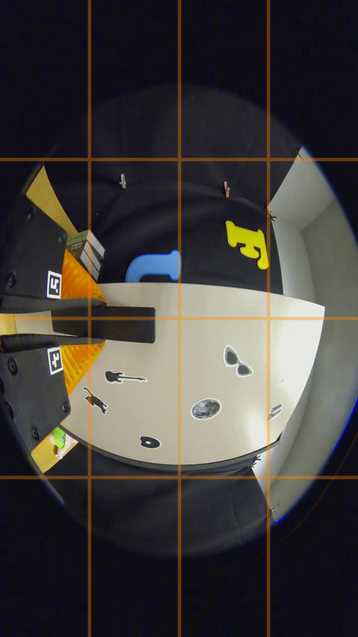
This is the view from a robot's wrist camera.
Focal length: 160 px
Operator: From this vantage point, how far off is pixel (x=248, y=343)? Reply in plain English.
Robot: From where the picture was taken, pixel (x=248, y=343) is about 17.6 centimeters away.
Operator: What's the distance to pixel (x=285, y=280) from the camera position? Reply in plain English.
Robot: The photo places pixel (x=285, y=280) at a depth of 83.3 centimeters.
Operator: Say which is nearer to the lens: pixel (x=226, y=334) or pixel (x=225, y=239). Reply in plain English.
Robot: Of pixel (x=226, y=334) and pixel (x=225, y=239), the camera is closer to pixel (x=226, y=334).
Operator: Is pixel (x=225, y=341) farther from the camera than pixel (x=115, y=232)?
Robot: No
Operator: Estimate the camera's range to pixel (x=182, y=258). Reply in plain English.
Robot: The distance between the lens and pixel (x=182, y=258) is 73.5 centimeters.
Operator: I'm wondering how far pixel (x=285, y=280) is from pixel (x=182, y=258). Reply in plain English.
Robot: The Euclidean distance from pixel (x=182, y=258) to pixel (x=285, y=280) measures 84.0 centimeters.
